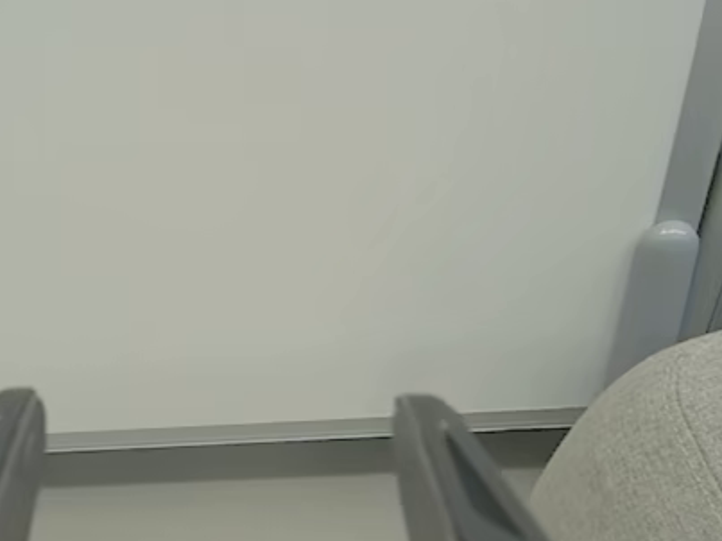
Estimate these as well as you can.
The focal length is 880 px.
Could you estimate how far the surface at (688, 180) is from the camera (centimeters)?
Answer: The depth is 61.4 cm.
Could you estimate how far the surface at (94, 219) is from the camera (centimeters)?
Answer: The depth is 56.8 cm.
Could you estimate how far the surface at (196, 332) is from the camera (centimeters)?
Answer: The depth is 62.5 cm.
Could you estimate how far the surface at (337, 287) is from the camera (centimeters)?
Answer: The depth is 62.1 cm.
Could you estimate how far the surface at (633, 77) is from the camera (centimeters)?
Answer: The depth is 57.3 cm.
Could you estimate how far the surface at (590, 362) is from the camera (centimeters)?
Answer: The depth is 68.3 cm.
